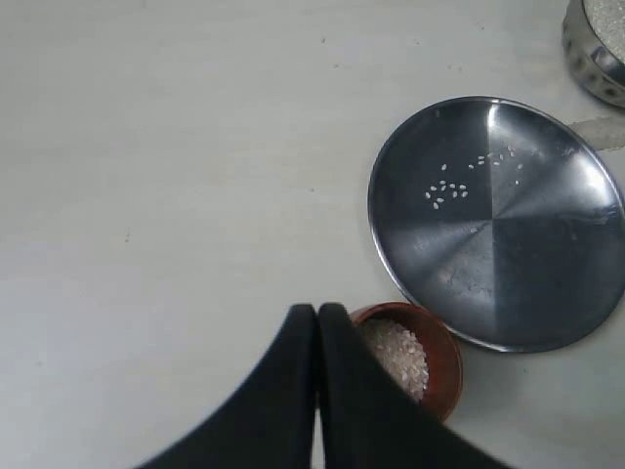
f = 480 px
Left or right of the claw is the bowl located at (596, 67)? Right
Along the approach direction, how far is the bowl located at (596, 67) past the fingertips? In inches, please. 11.8 in
